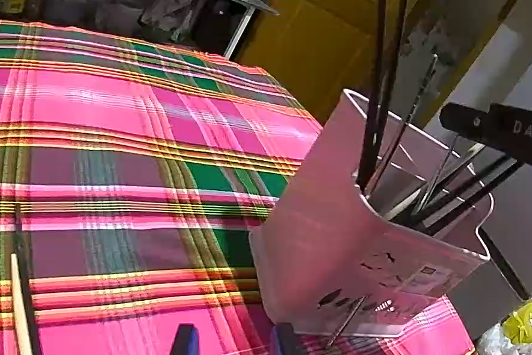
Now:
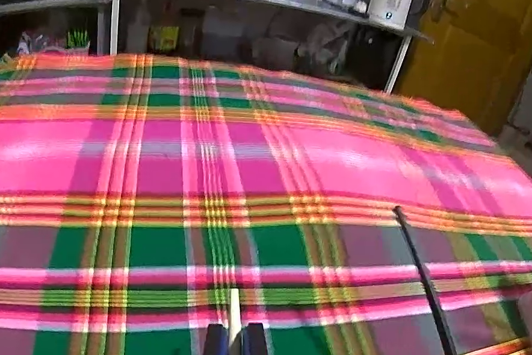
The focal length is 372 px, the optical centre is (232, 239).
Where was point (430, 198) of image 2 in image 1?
[162, 131]
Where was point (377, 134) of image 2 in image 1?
[137, 76]
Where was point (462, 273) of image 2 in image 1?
[170, 197]
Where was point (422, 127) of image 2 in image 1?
[201, 76]
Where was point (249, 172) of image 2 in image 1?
out of view
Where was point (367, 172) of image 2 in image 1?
[95, 106]
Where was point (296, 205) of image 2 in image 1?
[2, 132]
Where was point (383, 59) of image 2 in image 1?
[229, 30]
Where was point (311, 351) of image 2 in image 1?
out of view
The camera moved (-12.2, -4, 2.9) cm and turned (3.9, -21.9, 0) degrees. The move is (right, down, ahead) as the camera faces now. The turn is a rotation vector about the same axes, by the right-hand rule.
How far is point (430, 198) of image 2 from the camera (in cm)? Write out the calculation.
In image 1: (162, 131)
Lens distortion: too large to triangulate
Depth ≈ 31.3 cm
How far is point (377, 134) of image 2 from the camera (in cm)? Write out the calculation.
In image 1: (137, 76)
Lens distortion: too large to triangulate
Depth ≈ 38.9 cm
